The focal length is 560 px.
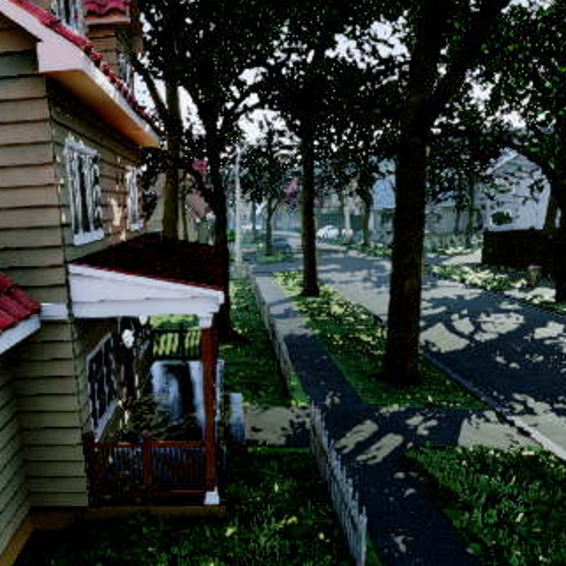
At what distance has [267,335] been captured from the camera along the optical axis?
2069 centimetres

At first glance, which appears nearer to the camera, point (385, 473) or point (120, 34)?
point (385, 473)

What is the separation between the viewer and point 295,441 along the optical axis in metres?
11.1

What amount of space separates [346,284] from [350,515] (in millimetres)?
27377

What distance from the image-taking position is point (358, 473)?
9.92 metres

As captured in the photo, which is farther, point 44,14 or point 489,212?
point 489,212

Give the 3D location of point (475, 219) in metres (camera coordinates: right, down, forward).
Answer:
(19.72, -6.03, 67.72)

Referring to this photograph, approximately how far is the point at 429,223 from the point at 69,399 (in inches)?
2692

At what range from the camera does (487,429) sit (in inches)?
487

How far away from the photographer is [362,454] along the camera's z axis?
10735mm

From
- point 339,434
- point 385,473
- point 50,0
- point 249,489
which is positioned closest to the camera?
point 50,0

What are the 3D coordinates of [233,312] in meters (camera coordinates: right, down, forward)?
(-2.28, 1.43, 25.01)

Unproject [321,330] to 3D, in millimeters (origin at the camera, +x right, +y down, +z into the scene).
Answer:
(1298, 1906, 21664)

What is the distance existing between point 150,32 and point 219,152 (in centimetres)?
442

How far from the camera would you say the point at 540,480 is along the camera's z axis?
9480 mm

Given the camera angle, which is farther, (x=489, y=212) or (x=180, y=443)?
(x=489, y=212)

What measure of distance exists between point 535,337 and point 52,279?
17787 mm

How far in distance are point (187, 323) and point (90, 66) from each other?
1622cm

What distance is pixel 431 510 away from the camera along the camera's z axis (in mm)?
8762

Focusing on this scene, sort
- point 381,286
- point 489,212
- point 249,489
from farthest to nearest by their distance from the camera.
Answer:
point 489,212 → point 381,286 → point 249,489

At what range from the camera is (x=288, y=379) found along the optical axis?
14149 mm

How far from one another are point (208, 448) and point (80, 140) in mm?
4855

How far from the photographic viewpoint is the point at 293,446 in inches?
428
